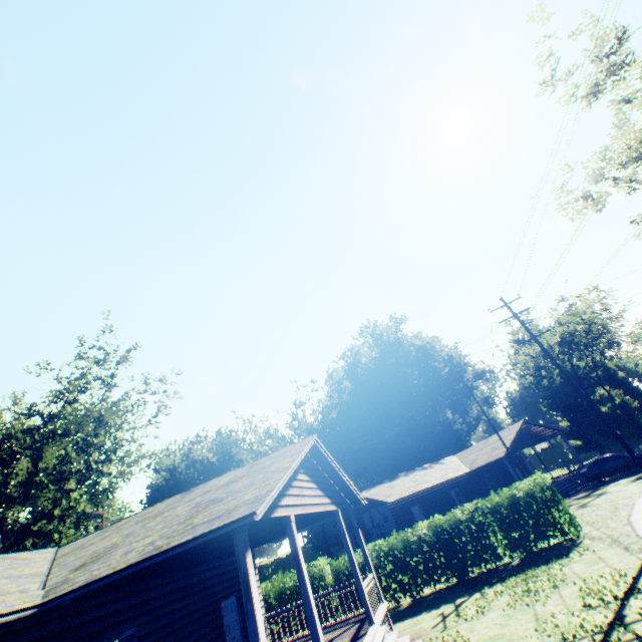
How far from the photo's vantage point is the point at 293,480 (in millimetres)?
9227

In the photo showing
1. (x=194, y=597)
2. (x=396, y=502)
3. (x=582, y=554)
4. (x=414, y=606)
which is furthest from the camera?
(x=396, y=502)

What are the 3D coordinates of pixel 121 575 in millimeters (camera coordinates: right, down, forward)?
(-3465, 4425, 5586)

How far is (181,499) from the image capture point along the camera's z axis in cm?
1043

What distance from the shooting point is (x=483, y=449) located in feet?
108

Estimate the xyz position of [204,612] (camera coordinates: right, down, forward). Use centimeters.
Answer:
(-387, 964, 1062)

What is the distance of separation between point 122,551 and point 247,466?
176 inches

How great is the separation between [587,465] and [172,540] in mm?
33716

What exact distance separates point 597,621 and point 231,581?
1158 centimetres

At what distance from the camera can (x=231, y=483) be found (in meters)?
9.13

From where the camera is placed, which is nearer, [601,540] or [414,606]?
[601,540]

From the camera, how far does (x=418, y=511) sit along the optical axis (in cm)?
3762

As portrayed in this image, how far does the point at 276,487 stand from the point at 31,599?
4.75 meters

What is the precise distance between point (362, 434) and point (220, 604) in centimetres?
4000

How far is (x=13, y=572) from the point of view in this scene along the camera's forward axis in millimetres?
8062

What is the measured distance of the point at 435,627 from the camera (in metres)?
11.4

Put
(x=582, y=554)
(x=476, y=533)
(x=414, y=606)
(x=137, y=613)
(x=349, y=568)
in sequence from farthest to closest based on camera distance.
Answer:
1. (x=349, y=568)
2. (x=476, y=533)
3. (x=414, y=606)
4. (x=582, y=554)
5. (x=137, y=613)

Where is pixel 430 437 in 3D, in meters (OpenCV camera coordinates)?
(15.09, 16.05, 44.09)

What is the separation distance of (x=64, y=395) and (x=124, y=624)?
2598 centimetres

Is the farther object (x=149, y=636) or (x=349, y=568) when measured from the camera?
(x=349, y=568)

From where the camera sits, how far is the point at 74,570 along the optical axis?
7.02 meters

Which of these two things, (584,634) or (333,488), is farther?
(333,488)

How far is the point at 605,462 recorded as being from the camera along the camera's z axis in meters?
26.2
